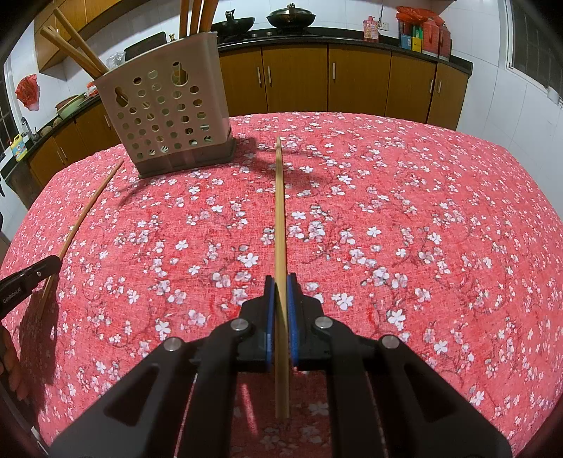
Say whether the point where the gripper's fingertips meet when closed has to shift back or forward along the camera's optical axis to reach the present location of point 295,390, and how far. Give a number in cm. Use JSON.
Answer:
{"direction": "back", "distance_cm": 3.8}

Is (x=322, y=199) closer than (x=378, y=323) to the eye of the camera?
No

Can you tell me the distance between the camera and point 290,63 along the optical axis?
969 millimetres

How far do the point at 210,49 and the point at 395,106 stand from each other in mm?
1496

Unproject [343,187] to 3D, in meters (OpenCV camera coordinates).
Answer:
(0.057, -0.038, 0.187)

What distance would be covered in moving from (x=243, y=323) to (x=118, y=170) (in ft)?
1.07

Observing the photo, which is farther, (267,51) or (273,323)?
(267,51)

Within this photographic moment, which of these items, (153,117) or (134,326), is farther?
(153,117)

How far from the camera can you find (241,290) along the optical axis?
13.1 cm

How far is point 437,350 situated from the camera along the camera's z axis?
91 mm

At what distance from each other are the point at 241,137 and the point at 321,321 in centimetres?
25.1

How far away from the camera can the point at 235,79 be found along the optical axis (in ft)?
3.37

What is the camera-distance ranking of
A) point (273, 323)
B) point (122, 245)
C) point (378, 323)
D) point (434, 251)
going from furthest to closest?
point (122, 245) → point (434, 251) → point (378, 323) → point (273, 323)

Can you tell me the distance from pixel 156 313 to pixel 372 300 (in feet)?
0.46

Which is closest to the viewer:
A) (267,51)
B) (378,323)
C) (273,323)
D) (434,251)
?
(273,323)

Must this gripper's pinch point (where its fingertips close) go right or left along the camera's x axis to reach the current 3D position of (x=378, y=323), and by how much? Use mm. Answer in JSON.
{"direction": "right", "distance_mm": 57}

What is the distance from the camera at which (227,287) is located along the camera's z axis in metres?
0.13

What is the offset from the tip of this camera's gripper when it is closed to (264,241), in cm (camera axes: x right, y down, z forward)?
(-1.2, -2.9, 2.5)

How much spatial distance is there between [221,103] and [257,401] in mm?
247

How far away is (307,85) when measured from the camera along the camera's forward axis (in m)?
1.08

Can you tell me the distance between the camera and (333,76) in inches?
40.63

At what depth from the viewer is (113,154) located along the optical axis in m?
0.30

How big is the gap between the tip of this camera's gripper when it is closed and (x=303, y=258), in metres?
0.03

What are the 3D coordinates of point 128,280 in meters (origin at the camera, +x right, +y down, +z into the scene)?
(-0.120, 0.040, 0.137)

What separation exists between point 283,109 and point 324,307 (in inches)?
53.03

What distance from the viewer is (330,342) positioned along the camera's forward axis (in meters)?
0.07

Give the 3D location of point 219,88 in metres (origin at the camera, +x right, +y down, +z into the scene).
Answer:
(-0.062, -0.141, 0.177)
